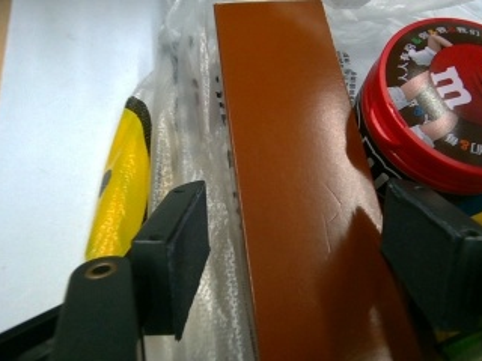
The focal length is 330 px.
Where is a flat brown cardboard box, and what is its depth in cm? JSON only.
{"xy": [295, 188], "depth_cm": 11.1}
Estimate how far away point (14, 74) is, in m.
0.177
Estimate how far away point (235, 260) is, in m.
0.130
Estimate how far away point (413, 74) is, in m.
0.107
